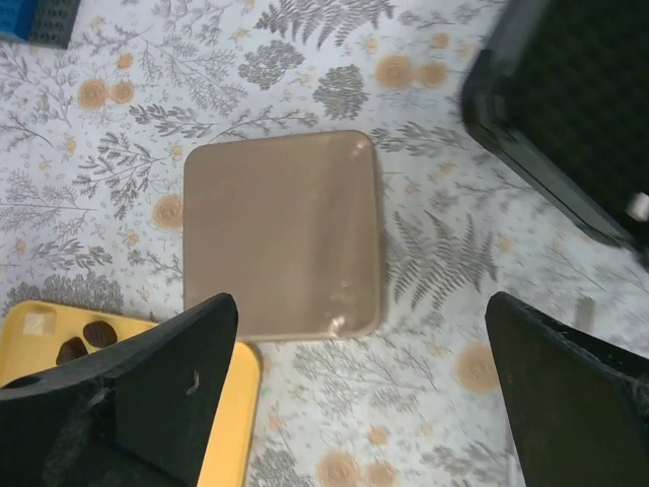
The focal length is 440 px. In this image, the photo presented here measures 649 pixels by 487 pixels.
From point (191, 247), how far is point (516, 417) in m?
0.348

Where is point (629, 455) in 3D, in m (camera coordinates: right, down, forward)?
(0.049, 0.034, 0.065)

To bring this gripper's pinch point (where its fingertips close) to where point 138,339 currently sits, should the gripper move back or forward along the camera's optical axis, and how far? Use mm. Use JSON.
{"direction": "back", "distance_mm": 43}

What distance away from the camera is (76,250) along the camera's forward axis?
20.65 inches

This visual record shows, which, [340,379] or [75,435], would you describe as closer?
[75,435]

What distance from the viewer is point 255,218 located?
0.403m

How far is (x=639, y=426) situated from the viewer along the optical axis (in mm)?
62

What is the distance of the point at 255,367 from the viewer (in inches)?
17.81

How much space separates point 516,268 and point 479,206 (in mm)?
70

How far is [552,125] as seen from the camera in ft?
0.904

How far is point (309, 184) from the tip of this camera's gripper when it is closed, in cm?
25.9

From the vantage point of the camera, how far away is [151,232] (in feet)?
1.655

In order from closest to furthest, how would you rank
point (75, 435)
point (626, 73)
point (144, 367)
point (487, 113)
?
point (75, 435), point (144, 367), point (487, 113), point (626, 73)

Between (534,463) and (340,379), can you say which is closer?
(534,463)

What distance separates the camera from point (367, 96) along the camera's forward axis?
1.525 feet

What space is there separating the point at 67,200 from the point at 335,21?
0.369m

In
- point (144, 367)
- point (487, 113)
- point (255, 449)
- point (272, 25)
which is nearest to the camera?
point (144, 367)

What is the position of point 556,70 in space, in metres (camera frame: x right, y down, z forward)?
(0.149, -0.112, 0.270)

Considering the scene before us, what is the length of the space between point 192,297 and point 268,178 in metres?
0.128

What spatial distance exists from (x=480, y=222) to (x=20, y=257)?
1.714ft

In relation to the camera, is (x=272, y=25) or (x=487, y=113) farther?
(x=272, y=25)

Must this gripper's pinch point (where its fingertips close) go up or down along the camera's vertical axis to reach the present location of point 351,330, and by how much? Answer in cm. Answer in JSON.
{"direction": "down", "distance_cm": 5.3}

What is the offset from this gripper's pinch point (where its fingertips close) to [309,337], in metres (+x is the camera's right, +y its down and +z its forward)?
(-0.024, 0.060, 0.230)

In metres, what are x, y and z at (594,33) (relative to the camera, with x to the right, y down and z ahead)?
(0.182, -0.141, 0.279)

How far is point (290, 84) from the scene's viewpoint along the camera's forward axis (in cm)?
48.7

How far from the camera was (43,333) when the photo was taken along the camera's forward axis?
0.504 meters

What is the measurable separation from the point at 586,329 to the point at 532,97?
240 mm
